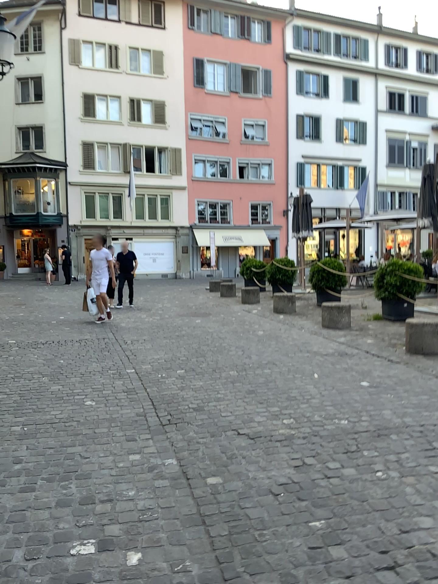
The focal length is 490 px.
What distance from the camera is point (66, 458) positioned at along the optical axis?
314cm

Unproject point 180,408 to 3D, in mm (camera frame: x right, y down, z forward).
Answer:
(-326, 1056, 4172)

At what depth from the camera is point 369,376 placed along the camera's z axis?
4957 millimetres

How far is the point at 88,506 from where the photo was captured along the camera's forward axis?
101 inches

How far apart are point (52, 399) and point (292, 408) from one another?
216 cm

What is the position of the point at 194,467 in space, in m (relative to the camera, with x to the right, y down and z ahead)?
(-0.15, 1.14, 3.03)

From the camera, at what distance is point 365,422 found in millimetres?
3727

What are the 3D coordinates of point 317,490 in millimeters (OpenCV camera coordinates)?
(549, 1135, 2688)

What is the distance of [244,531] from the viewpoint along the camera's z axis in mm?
2342

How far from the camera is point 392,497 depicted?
2584 millimetres

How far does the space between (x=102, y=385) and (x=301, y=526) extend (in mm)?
2981

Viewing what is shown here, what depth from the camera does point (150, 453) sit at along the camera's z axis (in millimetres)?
3236

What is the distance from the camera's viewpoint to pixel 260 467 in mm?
3002

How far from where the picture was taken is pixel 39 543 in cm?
224

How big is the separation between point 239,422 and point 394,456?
3.90 ft
